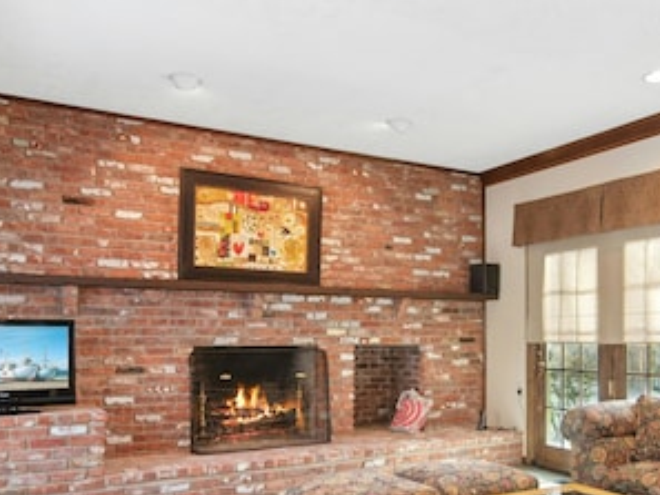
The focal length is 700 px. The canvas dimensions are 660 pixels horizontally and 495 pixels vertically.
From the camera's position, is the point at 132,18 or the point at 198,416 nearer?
the point at 132,18

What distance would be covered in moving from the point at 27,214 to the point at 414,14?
2968 mm

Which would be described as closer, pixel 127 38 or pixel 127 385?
pixel 127 38

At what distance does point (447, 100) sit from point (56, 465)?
3313mm

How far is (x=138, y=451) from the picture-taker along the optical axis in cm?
503

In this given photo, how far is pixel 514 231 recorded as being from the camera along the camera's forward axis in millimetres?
6040

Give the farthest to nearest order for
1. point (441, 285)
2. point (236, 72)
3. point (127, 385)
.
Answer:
point (441, 285) → point (127, 385) → point (236, 72)

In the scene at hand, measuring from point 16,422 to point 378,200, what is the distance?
10.6ft

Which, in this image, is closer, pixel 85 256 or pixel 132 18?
pixel 132 18

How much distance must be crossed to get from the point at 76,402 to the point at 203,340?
37.8 inches

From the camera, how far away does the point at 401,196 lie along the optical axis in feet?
20.3

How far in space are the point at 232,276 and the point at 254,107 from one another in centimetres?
127

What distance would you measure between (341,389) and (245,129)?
217 cm

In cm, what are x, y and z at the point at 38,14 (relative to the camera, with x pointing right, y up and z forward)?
(-136, 109, 373)

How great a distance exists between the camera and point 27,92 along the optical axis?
4897 millimetres

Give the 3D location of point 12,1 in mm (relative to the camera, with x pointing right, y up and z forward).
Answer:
(-1427, 1107, 3615)

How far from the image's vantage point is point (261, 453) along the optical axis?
16.3 feet

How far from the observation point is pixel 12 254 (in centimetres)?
491

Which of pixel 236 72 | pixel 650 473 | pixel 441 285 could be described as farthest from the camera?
pixel 441 285

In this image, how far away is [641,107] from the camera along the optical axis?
4549 mm

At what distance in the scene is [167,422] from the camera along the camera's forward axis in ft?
16.9

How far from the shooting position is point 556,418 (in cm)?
561

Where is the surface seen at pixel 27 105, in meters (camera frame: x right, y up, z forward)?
(-1.94, 0.90, 5.05)
